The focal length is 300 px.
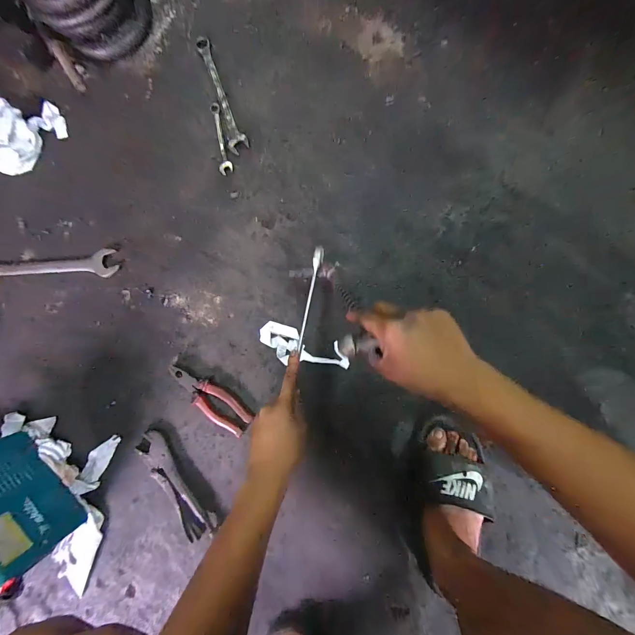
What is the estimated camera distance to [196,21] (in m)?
0.712

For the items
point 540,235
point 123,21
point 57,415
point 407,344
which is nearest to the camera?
point 407,344

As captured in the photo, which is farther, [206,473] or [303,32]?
[303,32]

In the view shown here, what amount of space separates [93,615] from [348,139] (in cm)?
108.1

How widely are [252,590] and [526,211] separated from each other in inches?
28.60

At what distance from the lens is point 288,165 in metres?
0.654

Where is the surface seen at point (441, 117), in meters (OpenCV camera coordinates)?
(0.266, -0.428, 0.641)

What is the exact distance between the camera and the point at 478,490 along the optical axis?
47.8cm

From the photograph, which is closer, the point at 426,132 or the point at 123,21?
the point at 426,132

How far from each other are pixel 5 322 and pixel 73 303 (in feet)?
0.552

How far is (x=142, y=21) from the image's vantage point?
2.355 ft

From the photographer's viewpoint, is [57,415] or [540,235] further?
[57,415]

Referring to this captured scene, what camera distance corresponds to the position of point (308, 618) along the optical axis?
1.711 feet

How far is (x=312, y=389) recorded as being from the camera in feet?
1.928

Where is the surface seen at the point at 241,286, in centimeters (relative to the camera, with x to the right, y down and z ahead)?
(-15.9, -6.6, 63.0)

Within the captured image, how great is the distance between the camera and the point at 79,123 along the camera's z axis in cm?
71.9

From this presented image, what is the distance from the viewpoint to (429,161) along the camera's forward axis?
62.8cm

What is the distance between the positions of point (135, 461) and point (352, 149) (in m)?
0.778

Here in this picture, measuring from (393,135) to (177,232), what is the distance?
512mm

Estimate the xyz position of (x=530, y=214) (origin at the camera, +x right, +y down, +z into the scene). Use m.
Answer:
(0.404, -0.195, 0.566)

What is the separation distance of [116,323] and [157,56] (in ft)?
2.111

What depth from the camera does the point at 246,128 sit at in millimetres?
665

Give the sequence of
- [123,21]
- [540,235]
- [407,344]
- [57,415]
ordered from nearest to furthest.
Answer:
[407,344], [540,235], [57,415], [123,21]
